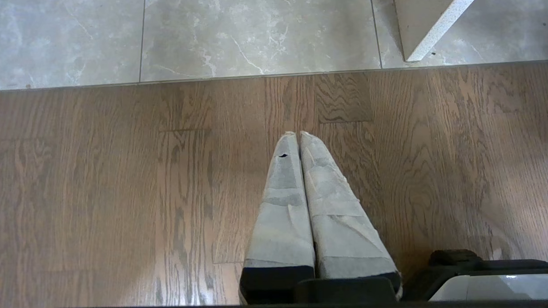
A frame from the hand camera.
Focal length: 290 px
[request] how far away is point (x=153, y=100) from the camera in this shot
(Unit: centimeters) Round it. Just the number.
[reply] 71
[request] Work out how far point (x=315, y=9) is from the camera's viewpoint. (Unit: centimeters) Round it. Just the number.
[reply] 77
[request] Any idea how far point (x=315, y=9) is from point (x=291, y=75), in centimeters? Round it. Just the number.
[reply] 20
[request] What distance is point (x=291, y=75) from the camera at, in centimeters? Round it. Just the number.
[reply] 73
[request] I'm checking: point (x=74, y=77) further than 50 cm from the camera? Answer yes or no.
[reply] yes
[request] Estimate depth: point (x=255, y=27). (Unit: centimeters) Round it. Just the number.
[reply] 76
